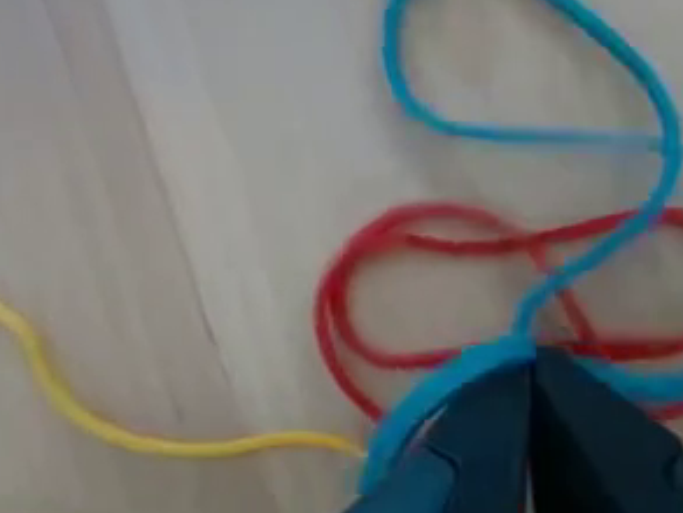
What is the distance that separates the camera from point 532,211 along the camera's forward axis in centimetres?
11.3

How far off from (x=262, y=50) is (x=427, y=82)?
0.029 metres

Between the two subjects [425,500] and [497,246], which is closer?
[425,500]

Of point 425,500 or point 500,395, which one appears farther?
point 500,395

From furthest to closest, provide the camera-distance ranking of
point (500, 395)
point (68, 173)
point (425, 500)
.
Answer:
point (68, 173) > point (500, 395) > point (425, 500)

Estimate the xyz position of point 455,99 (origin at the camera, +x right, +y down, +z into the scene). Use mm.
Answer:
(18, -25, 118)

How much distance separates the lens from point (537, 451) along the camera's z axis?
86mm

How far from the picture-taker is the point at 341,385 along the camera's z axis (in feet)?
0.383

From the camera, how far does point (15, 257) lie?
13.3 centimetres

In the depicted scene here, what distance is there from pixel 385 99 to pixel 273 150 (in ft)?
0.066

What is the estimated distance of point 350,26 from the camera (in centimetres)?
12.4

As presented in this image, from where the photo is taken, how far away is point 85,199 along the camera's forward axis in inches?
5.19

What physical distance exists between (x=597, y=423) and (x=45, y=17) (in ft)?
0.381

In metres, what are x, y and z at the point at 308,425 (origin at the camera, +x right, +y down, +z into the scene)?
(-0.005, 0.026, 0.117)

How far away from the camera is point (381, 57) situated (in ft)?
0.402

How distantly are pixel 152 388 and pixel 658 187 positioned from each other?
0.085 meters

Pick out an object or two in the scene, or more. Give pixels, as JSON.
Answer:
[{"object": "blue band", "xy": [541, 80]}]

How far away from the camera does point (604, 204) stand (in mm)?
111
